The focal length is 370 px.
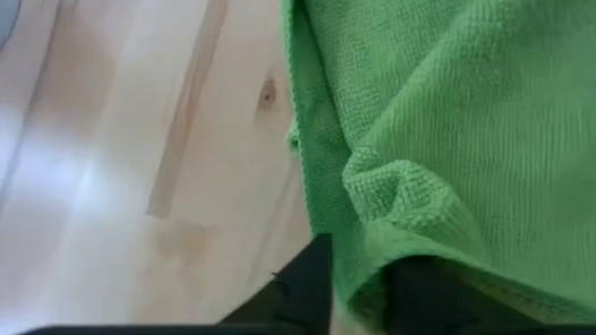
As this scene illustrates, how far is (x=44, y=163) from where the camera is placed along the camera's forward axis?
0.673 ft

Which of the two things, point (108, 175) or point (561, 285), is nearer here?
point (561, 285)

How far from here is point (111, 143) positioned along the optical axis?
0.20 m

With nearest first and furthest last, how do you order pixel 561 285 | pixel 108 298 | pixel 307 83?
pixel 561 285 < pixel 307 83 < pixel 108 298

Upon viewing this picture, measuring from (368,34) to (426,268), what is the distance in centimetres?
9.2

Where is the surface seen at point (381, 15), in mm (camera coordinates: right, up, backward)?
(31, 56, -136)

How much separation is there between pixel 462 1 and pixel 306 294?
115 mm

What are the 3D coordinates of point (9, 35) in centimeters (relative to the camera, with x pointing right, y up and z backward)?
(-17.6, 8.0, -23.8)

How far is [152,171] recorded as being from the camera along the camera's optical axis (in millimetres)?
186

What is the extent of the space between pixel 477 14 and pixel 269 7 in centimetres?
11.2

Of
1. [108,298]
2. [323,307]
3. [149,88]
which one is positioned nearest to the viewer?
[323,307]

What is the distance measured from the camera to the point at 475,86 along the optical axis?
0.383ft

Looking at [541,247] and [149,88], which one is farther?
[149,88]

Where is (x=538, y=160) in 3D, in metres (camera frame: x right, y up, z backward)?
(0.077, 0.002, -0.113)

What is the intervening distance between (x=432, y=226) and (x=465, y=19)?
70 mm

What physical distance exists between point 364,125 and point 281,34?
0.09 m

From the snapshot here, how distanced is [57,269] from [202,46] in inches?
5.28

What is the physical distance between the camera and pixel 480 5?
0.379ft

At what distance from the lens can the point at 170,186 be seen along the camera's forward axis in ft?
0.59

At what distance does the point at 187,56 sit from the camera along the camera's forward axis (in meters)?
0.20

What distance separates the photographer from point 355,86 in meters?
0.13

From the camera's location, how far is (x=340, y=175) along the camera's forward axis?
0.423 ft

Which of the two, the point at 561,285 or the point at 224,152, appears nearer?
the point at 561,285
